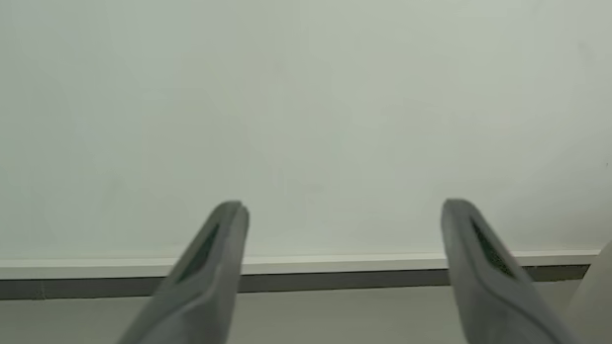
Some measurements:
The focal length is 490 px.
Work out how far the surface at [220, 168] is from the camera's viewpoint.
66.4 cm
Estimate depth: the surface at [320, 283].
79.9 cm
Of the two, the surface at [414, 214] and the surface at [598, 306], which is closest to the camera?
the surface at [598, 306]
What depth would a depth sensor at the camera report for the surface at [226, 252]?
9.6 cm
Please verify whether the lens is less than 100 cm from the surface at [425, 133]. True or false?
true
